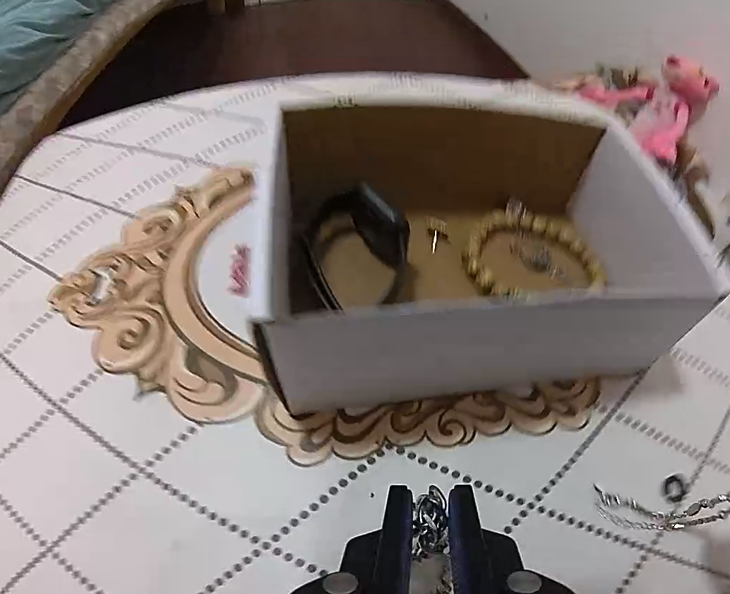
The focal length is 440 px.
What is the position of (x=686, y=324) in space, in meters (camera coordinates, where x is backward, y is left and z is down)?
(-0.153, -0.137, 0.006)

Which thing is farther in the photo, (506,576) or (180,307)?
(180,307)

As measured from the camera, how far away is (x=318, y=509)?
152mm

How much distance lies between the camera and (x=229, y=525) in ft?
0.482

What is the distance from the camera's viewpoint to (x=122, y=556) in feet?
0.444

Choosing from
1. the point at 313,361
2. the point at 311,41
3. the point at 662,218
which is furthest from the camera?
the point at 311,41

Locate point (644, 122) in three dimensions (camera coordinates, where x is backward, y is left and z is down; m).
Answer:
(-0.652, -0.493, -0.355)

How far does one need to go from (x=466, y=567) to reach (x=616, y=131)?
0.734 ft

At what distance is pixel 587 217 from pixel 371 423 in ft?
0.571

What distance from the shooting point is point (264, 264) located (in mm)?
129

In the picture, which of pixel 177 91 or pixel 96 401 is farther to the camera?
pixel 177 91

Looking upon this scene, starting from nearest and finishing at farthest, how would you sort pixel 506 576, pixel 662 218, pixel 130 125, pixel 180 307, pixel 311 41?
pixel 506 576, pixel 662 218, pixel 180 307, pixel 130 125, pixel 311 41

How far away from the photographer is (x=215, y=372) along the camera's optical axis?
0.186m

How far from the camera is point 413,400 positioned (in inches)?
7.07

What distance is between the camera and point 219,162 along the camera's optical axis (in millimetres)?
277

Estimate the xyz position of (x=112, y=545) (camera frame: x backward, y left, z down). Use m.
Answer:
(-0.138, 0.109, 0.093)

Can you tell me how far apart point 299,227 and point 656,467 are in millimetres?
207

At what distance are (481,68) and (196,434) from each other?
160.7 cm

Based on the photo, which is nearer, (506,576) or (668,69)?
(506,576)

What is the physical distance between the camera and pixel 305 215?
220mm

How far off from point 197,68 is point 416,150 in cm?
153.0

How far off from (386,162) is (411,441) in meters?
0.137

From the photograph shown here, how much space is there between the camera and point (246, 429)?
0.171 meters
